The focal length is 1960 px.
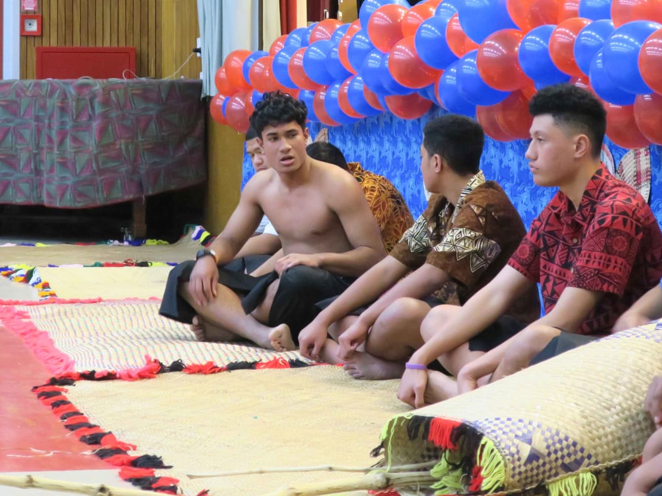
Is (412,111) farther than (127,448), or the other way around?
(412,111)

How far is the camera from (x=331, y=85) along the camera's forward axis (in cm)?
935

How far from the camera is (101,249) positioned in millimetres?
13622

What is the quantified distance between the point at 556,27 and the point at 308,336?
137 cm

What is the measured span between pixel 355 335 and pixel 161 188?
8.75 meters

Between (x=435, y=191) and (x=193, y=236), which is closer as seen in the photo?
(x=435, y=191)

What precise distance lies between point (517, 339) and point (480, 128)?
59.8 inches

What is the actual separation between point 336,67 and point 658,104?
13.6 feet

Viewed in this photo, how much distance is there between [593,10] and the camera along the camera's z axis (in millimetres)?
5529

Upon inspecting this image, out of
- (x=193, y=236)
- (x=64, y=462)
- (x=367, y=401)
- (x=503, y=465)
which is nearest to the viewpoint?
(x=503, y=465)

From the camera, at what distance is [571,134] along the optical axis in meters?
4.75

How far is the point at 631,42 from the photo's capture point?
16.0 ft

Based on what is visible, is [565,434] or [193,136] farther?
[193,136]

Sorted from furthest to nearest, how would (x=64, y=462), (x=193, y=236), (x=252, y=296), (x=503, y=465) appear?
(x=193, y=236)
(x=252, y=296)
(x=64, y=462)
(x=503, y=465)

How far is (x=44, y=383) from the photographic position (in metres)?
5.89

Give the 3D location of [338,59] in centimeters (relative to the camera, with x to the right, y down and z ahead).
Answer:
(3, -86, 894)

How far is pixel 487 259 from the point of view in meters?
5.77

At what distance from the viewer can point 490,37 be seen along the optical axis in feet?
20.4

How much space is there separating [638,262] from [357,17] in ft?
23.3

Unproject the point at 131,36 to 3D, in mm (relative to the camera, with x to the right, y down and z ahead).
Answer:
(-1931, -2045, 18886)

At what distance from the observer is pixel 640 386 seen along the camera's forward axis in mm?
3662

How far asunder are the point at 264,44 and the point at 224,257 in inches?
240

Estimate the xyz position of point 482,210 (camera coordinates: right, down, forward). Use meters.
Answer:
(0.44, -0.11, 5.69)
